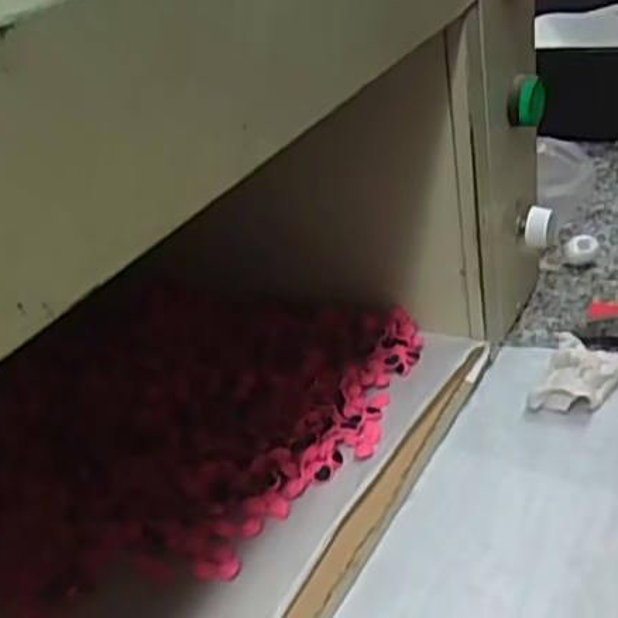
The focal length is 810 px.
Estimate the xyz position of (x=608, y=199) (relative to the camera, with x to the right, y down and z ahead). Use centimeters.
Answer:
(26.7, -9.7, 71.9)

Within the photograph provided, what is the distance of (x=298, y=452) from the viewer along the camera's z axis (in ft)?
1.42

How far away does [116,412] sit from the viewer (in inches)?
18.96

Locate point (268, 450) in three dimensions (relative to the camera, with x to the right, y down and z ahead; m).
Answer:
(-0.022, 0.076, 0.431)

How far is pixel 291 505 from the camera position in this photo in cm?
40.8

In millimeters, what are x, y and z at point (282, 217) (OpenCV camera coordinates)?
(-19, -68, 601)

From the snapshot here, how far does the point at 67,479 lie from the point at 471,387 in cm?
24.0

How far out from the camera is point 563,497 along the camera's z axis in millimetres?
410

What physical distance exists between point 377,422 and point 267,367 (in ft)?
0.28

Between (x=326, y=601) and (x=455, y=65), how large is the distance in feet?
0.89

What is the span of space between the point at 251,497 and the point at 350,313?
6.13 inches

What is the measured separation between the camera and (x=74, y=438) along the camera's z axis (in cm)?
46.8

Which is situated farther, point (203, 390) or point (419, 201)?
point (419, 201)

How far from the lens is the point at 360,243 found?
60.0 centimetres

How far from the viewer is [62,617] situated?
1.221 feet

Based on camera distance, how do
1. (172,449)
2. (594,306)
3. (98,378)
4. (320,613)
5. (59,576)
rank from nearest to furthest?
(320,613)
(59,576)
(172,449)
(98,378)
(594,306)

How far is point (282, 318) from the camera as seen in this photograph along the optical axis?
54.9cm

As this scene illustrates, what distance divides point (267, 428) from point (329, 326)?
0.10 m

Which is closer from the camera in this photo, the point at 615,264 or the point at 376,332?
the point at 376,332

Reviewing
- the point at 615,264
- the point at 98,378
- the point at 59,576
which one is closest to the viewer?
the point at 59,576

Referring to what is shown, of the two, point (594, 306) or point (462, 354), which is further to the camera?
point (594, 306)

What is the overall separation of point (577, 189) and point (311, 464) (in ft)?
1.02

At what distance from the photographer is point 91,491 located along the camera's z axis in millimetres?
434
